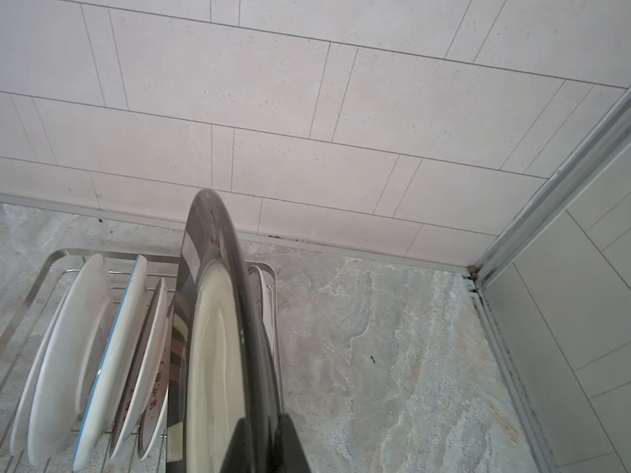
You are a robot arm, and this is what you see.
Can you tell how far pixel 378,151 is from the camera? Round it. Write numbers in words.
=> Twenty-two inches
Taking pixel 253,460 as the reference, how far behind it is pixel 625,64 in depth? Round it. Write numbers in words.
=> Sixteen inches
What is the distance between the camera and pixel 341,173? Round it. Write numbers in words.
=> Twenty-three inches
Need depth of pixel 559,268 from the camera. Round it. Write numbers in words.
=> Twenty-three inches
